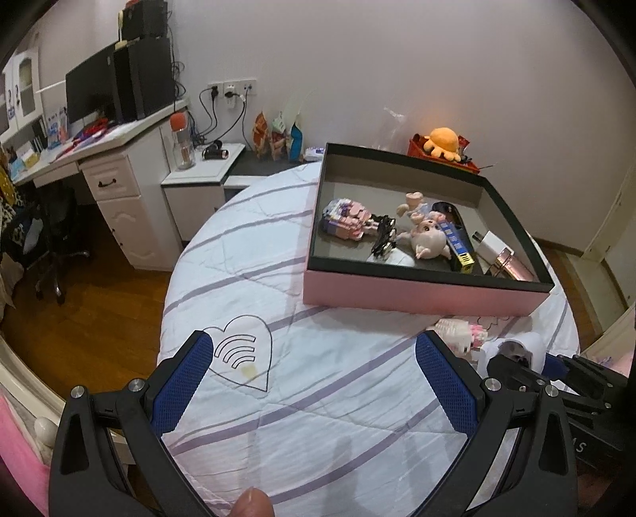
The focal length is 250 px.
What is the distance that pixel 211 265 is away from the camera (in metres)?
0.237

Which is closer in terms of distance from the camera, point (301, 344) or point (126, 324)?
point (301, 344)

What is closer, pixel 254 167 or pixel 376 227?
pixel 376 227

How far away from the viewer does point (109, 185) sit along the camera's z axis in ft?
2.266

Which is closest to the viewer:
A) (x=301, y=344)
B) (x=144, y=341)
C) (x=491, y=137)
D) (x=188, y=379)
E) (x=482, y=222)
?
(x=188, y=379)

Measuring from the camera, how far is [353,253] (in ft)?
0.847

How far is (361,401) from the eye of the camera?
159 mm

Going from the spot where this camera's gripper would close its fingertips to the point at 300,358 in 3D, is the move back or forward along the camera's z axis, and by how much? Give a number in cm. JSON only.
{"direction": "forward", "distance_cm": 5.0}

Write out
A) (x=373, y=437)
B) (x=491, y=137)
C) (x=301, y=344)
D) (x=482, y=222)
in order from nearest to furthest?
1. (x=373, y=437)
2. (x=301, y=344)
3. (x=482, y=222)
4. (x=491, y=137)

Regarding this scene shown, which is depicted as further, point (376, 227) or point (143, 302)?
point (143, 302)

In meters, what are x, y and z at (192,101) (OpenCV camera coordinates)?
(-0.611, -0.813, 0.940)

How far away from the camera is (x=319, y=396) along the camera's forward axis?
6.32 inches

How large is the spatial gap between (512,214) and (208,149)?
1.150 m

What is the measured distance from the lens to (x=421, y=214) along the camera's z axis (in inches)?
9.57

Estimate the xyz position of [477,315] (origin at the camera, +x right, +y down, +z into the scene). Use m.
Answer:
(0.174, 0.056, 0.211)

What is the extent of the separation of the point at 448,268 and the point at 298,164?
3.103 ft

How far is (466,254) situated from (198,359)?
255mm

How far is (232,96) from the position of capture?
93.0 centimetres

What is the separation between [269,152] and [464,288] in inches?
43.08

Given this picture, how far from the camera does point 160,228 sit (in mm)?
942

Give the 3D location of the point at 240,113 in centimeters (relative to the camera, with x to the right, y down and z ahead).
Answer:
(-35.4, -73.0, 100.9)

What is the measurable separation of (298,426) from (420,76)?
128.6 centimetres

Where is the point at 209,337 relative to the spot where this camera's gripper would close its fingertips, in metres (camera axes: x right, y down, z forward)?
(-0.049, 0.002, -0.024)

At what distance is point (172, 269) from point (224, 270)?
3.459 feet

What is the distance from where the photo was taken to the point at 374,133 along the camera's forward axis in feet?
3.489

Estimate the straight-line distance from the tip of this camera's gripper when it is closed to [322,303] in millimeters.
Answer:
84

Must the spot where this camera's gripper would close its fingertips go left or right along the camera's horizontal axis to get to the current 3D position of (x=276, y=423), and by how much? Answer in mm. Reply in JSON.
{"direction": "left", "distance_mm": 25}
